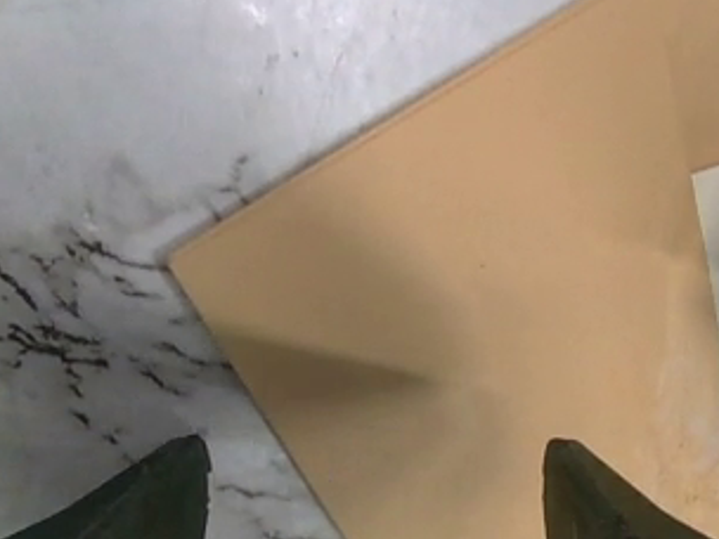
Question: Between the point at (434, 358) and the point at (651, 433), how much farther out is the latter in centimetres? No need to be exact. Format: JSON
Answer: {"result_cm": 3}

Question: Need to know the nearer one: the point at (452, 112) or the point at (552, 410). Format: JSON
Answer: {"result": "point at (452, 112)"}

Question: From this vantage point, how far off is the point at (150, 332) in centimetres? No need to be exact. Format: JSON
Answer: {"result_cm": 14}

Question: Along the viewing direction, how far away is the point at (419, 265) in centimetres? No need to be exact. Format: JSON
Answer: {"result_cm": 16}

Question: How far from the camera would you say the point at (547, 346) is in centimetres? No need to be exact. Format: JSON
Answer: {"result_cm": 17}

